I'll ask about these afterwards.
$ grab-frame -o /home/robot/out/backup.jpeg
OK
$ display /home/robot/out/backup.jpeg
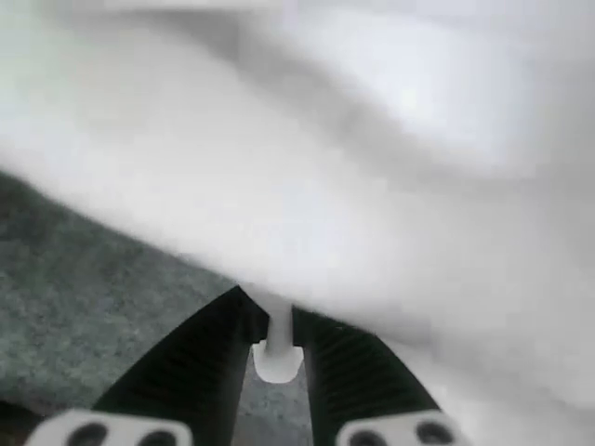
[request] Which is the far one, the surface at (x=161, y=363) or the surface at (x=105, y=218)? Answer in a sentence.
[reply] It would be the surface at (x=105, y=218).
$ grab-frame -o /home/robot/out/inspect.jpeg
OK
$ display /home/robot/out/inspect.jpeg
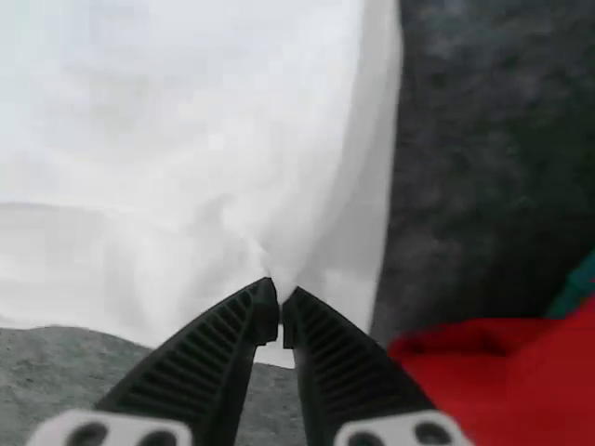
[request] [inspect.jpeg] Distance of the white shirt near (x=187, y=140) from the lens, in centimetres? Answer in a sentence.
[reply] It's about 12.2 cm away.
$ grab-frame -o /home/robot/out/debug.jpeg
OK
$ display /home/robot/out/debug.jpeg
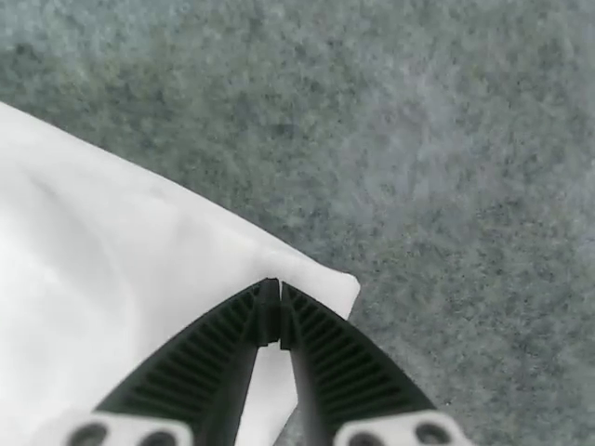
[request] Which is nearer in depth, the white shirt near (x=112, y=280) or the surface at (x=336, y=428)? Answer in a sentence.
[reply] The surface at (x=336, y=428) is nearer the lens.
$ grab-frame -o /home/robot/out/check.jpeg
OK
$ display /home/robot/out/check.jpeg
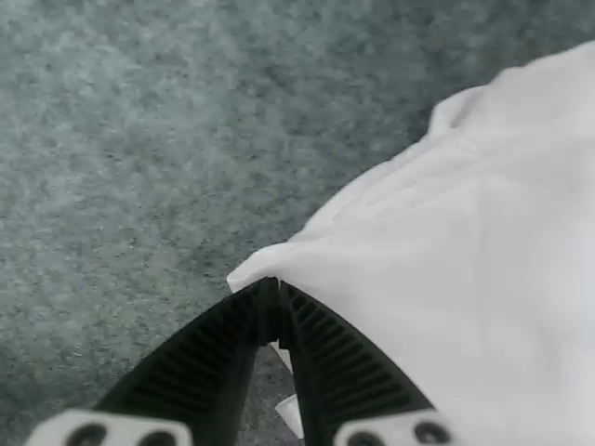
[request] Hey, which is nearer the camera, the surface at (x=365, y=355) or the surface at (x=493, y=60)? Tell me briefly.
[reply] The surface at (x=365, y=355).
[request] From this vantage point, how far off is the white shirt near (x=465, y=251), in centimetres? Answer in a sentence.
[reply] I'd estimate 13.7 cm.
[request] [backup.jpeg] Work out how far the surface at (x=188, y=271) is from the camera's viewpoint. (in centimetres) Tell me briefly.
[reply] Maybe 12.7 cm.
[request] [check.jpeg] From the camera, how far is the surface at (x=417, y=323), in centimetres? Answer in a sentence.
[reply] That's 14.4 cm.
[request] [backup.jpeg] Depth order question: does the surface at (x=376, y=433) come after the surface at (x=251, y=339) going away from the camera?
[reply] nope
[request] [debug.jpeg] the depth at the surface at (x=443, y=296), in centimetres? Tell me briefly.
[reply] Roughly 14.1 cm from the viewpoint.
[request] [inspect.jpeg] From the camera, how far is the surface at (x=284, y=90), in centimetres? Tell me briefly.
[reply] Estimated at 11.2 cm.
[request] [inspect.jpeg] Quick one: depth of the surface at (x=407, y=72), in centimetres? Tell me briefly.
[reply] Roughly 11.5 cm from the viewpoint.
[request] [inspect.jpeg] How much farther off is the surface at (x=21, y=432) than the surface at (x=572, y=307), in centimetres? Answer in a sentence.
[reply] The surface at (x=21, y=432) sits 6.7 cm further back.
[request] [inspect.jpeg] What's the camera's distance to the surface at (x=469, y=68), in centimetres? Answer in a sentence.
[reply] It's about 11.3 cm away.
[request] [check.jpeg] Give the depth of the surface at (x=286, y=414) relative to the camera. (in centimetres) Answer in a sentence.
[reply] I'd estimate 16.5 cm.
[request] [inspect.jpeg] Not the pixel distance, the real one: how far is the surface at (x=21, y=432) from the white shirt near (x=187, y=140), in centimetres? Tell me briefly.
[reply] 18.1 cm
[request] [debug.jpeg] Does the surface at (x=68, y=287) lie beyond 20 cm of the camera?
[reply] nope
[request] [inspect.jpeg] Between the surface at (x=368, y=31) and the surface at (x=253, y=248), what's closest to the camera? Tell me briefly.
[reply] The surface at (x=368, y=31), it seems.
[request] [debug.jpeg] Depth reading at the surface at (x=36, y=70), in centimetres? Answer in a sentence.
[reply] That's 12.5 cm.
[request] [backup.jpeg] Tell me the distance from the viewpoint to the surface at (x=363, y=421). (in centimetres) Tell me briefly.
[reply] Around 7.8 cm.
